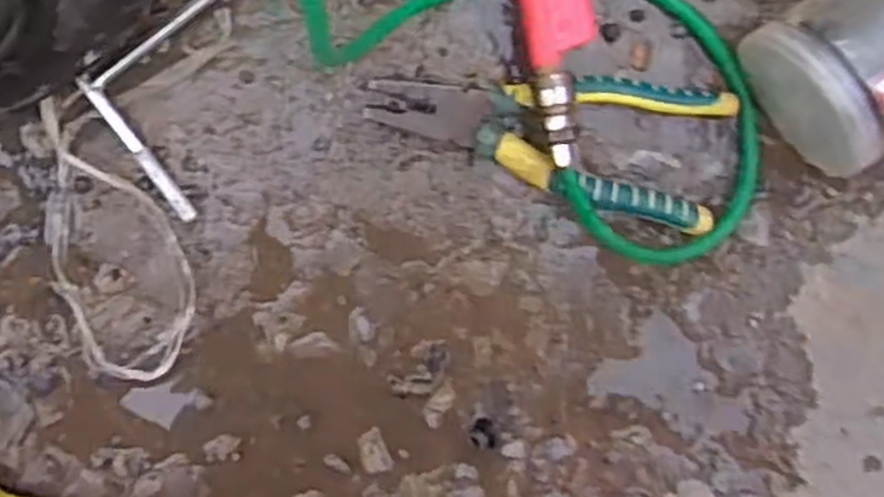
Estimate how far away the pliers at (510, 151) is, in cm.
49.5
